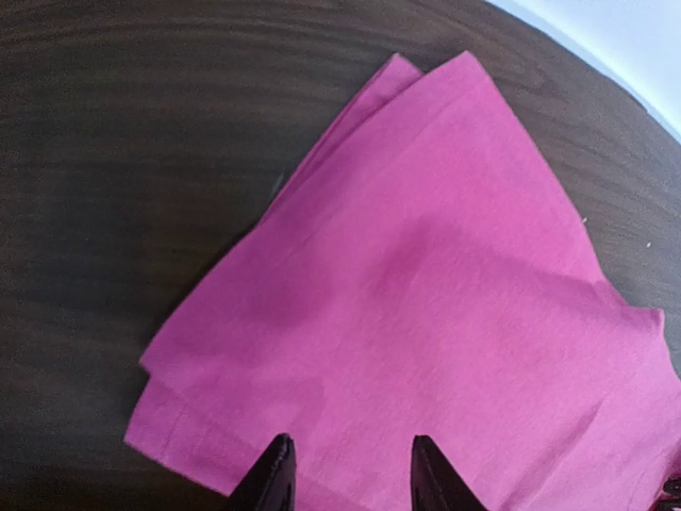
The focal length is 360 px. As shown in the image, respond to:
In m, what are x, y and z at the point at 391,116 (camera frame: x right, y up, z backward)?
(0.019, 0.067, -0.150)

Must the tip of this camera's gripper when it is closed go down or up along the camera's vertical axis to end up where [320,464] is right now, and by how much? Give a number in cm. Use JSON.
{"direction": "down", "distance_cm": 3.4}

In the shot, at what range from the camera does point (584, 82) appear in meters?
0.205

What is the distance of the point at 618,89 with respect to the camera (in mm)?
225

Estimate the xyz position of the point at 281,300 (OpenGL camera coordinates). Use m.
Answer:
(-0.026, -0.013, -0.136)

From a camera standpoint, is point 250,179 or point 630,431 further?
point 630,431

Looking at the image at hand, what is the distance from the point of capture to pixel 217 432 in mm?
128

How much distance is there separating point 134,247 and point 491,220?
0.527ft

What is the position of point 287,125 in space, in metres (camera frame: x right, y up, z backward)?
(-0.025, 0.058, -0.137)

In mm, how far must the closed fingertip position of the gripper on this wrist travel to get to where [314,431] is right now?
53

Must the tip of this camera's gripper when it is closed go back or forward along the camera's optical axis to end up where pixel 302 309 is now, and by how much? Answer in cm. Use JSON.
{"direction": "forward", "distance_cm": 4.5}

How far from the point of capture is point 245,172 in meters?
0.132

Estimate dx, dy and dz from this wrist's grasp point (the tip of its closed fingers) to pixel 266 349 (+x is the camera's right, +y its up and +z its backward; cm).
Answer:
(-3.3, 2.1, -4.1)

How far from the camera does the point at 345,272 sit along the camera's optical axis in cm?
14.4

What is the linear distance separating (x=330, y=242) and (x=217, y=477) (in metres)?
0.111

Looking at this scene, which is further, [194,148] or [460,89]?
[460,89]

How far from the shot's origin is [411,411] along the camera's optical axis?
156 mm

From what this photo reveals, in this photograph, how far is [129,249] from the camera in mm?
118

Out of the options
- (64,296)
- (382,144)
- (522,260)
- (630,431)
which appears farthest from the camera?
(630,431)

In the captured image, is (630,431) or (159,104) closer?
(159,104)

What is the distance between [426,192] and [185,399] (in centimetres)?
13.4

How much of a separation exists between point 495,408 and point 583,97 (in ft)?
0.729

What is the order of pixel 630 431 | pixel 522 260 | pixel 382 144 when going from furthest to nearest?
1. pixel 630 431
2. pixel 522 260
3. pixel 382 144

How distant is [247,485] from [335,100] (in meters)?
0.143

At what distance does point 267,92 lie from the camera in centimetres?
13.3

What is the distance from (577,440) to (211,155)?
0.287m

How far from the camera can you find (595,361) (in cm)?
20.3
